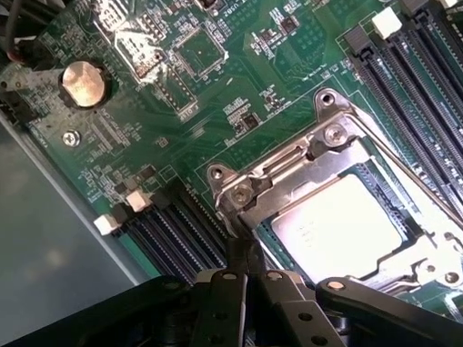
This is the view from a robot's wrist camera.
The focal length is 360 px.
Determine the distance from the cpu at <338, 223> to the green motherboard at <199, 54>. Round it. 9 cm
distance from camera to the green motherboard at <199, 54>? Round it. 15 cm
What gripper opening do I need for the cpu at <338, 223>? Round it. 4 cm
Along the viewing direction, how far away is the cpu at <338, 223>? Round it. 15 cm
